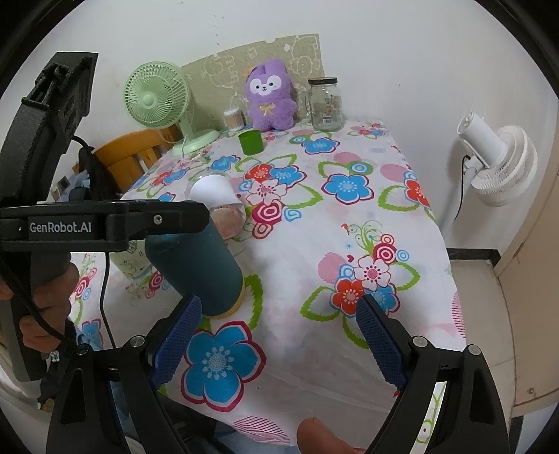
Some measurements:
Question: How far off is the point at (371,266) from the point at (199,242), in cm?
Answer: ~17.2 cm.

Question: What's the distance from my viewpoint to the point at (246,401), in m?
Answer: ~0.142 m.

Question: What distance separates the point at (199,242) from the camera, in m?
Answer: ~0.145 m.

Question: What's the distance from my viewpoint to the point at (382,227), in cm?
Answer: ~24.7 cm.

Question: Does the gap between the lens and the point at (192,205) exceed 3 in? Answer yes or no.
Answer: Yes.

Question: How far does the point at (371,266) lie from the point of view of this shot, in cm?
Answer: ~21.3 cm.

